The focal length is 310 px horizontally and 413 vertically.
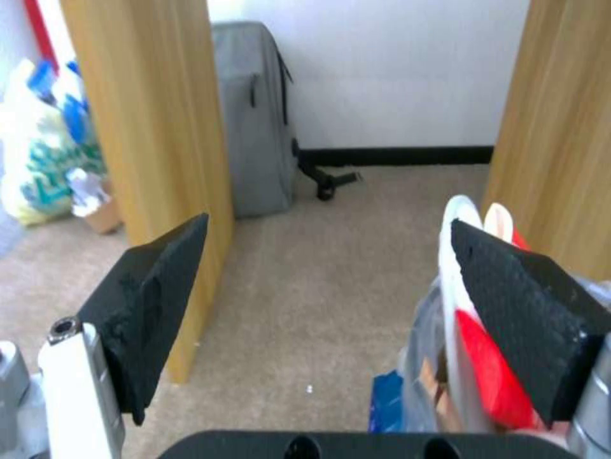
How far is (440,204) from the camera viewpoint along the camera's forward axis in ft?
2.92

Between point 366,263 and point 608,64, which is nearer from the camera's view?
point 608,64

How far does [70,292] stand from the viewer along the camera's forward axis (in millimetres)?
694

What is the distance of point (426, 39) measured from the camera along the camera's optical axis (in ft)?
2.93

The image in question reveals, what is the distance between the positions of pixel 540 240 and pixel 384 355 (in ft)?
1.15

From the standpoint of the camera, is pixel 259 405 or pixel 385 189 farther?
pixel 385 189

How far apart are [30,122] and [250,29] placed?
2.012 feet

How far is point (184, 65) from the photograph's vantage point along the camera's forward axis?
1.731ft

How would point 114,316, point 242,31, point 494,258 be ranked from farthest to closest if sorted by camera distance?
point 242,31 → point 494,258 → point 114,316

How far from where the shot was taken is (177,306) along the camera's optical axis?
0.10 m

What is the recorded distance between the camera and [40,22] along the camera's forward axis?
3.403 ft

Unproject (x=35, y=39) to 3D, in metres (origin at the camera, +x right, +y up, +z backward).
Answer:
(-0.946, 0.508, -1.080)

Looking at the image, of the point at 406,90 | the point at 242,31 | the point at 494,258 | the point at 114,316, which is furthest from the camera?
the point at 406,90

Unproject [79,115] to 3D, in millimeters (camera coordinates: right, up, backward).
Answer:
(-592, 229, -807)

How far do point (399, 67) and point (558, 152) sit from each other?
492 mm

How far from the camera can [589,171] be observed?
48.6 centimetres

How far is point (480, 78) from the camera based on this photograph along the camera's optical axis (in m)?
0.93

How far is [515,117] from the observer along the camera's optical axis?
66.7 centimetres

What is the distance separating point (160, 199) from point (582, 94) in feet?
2.21

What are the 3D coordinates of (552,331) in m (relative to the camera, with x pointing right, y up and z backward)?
(0.061, -0.018, -0.075)

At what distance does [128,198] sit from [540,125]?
0.72m

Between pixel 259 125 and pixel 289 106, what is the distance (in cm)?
21.0

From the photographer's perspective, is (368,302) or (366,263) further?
(366,263)
